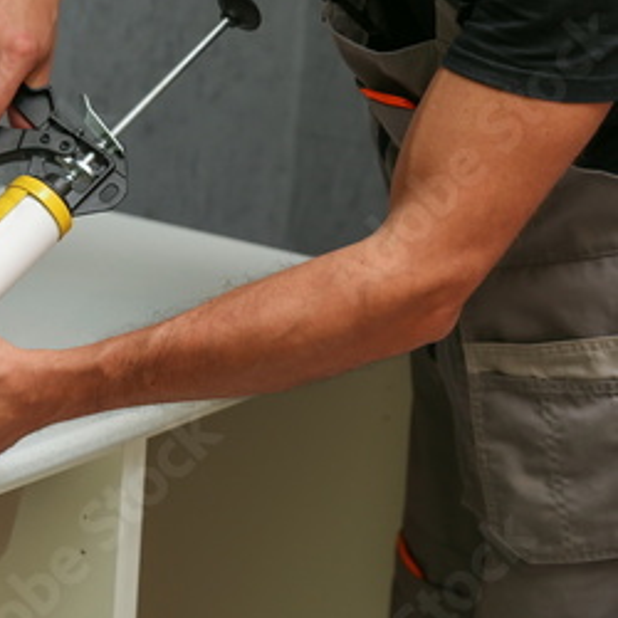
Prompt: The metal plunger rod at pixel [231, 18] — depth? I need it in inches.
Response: ~73.0 in

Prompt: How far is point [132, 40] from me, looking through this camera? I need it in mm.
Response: ~2602 mm

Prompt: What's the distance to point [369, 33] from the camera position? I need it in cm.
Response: ~197.4 cm

